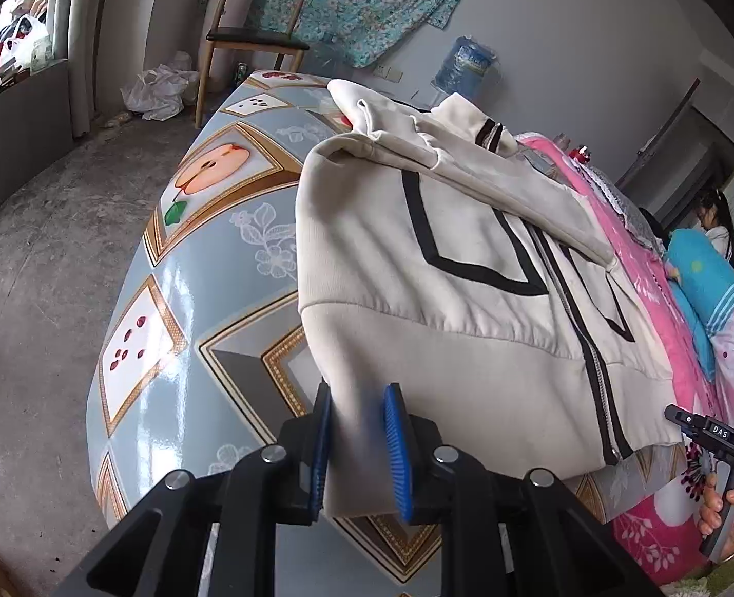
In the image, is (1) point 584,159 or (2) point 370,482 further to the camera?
(1) point 584,159

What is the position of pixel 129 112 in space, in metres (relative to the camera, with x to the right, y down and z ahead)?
(-1.044, -0.865, 0.930)

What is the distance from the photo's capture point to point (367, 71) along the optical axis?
155.6 cm

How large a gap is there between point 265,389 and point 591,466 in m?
0.21

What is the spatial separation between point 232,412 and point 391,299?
96mm

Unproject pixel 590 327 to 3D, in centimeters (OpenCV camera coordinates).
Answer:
(22.0, 2.4, 25.2)

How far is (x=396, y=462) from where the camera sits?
81mm

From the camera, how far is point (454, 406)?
14.4 cm

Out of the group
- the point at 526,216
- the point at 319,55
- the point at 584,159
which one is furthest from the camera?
the point at 319,55

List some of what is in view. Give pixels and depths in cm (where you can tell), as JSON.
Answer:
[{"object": "jacket", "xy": [457, 292], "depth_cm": 19.3}, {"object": "table", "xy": [190, 292], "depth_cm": 14.2}, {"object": "chair", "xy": [251, 40]}]

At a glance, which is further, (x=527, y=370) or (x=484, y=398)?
(x=527, y=370)

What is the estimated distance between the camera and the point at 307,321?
14.0 centimetres

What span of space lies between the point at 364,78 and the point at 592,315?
1.91 meters

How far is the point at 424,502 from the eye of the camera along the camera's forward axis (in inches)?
2.49

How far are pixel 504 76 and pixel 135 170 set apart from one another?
83.19 inches

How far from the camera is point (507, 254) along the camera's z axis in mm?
253

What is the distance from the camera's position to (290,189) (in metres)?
0.21

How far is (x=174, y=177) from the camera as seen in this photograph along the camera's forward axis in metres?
0.23
